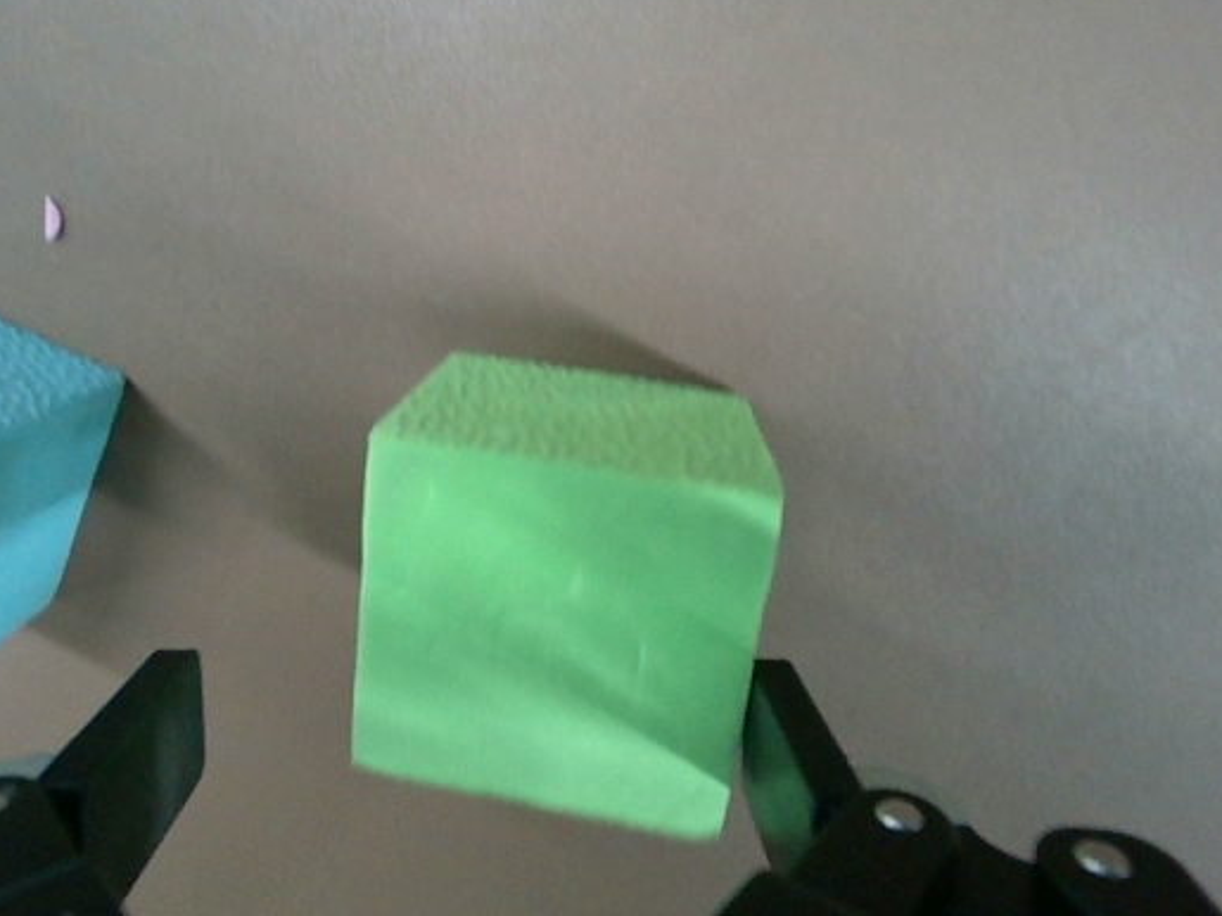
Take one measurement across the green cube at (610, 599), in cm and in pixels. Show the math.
Actual size ≈ 5.9 cm
Edges: (362, 554), (761, 627)
Apparent size = √((761 − 362)² + (627 − 554)²) = 406 px
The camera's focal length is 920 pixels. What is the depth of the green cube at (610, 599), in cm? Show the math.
Depth = focal length × actual size / apparent size = 920 × 5.9 / 406 = 13.4 cm
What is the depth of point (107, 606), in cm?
21.5
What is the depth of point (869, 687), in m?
0.200
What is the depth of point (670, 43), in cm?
17.4
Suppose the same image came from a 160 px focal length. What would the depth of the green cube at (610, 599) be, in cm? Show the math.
Depth = focal length × actual size / apparent size = 160 × 5.9 / 406 = 2.3 cm
